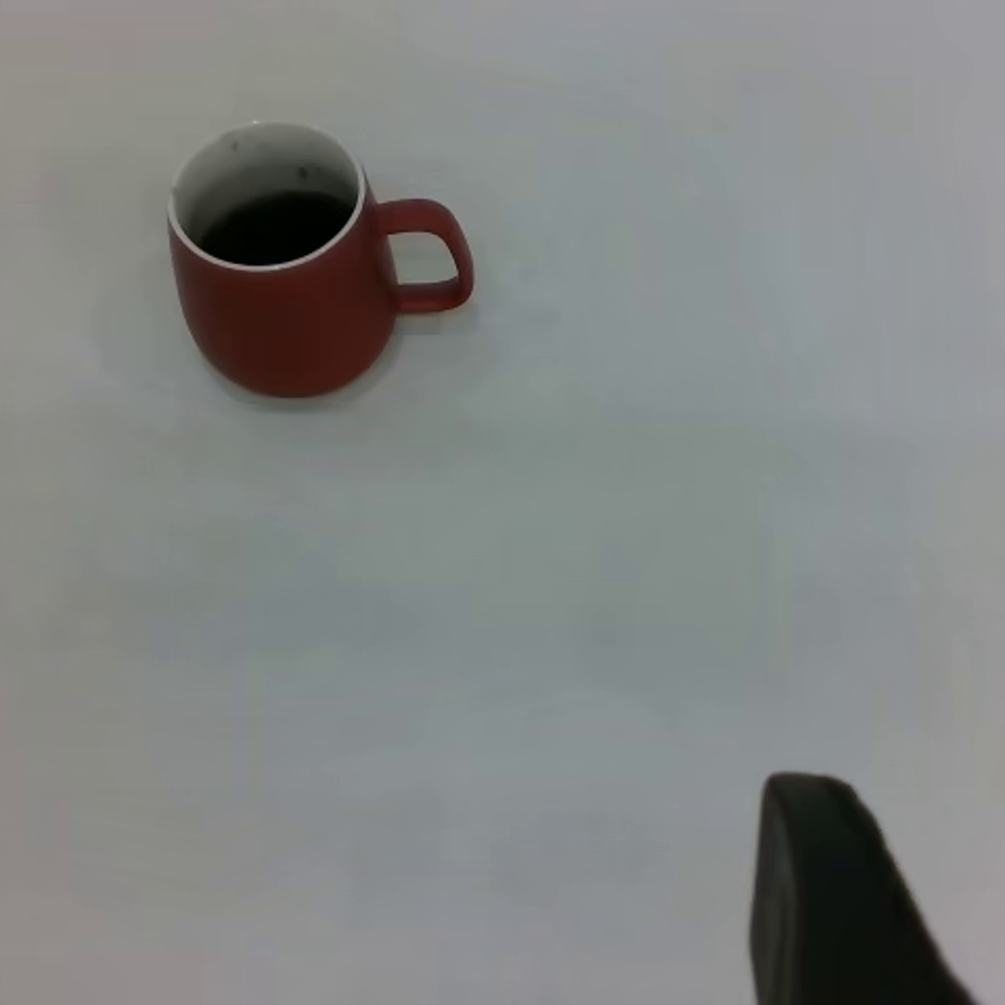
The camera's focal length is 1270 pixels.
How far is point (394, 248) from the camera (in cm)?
60.6
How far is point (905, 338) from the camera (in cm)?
58.5
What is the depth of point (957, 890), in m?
0.464
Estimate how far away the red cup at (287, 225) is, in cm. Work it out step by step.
Actual size ≈ 11.1 cm
Edge pixels: (225, 135), (378, 357)
Size in the image = √((378 − 225)² + (357 − 135)²) = 270 px
Depth = focal length × actual size ÷ size in the image = 1270 × 11.1 ÷ 270 = 52.2 cm
